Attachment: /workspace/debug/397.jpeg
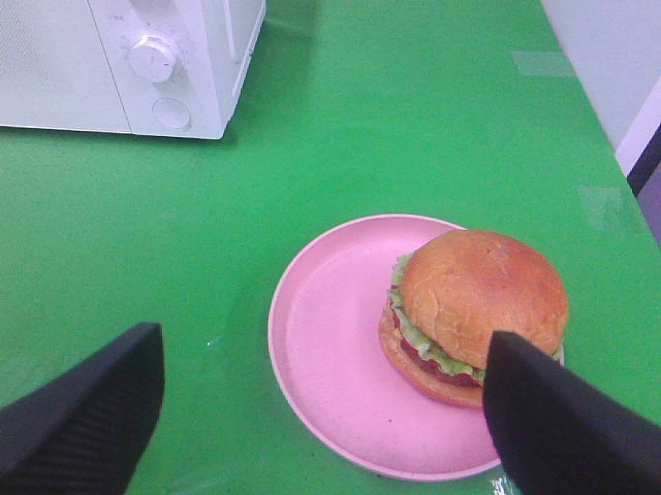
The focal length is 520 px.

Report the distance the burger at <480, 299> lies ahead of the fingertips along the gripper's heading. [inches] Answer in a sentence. That'd be 7.0 in.
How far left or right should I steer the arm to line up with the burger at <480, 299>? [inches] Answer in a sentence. It comes to 3.7 in right.
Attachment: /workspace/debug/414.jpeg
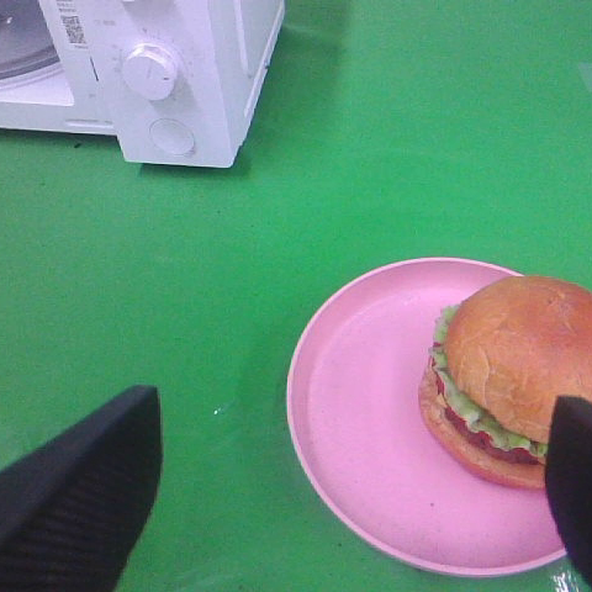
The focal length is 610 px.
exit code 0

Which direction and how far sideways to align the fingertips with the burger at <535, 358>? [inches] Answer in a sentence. I'd say 3.7 in right.
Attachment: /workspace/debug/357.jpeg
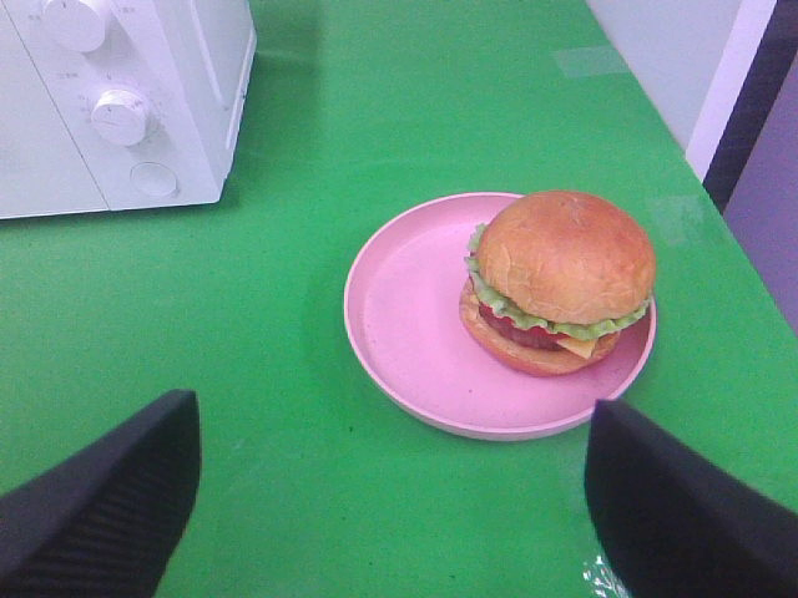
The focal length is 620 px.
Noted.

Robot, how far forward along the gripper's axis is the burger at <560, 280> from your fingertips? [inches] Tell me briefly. Around 8.8 in to go.
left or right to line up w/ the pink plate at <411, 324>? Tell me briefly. Right, I think.
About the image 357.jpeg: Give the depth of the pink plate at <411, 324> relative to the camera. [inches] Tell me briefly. Around 17.4 in.
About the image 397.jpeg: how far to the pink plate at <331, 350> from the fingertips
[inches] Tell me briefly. About 10.8 in.
